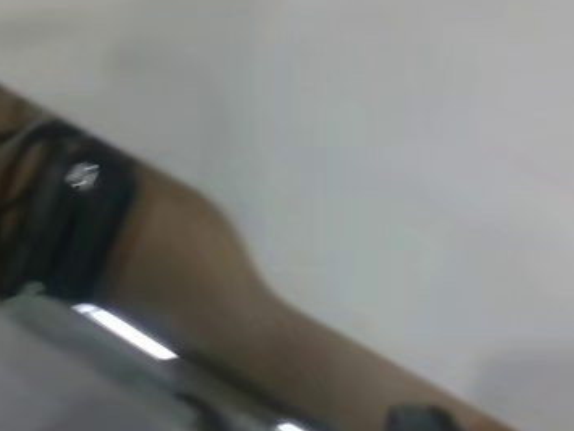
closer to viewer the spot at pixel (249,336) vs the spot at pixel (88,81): The spot at pixel (88,81).
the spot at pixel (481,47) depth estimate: 0.42 m.
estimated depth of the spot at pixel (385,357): 0.42 m.
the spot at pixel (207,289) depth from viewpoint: 1.40 m.
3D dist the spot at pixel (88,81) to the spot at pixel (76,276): 1.03 m.
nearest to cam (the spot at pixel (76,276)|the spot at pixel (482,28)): The spot at pixel (482,28).
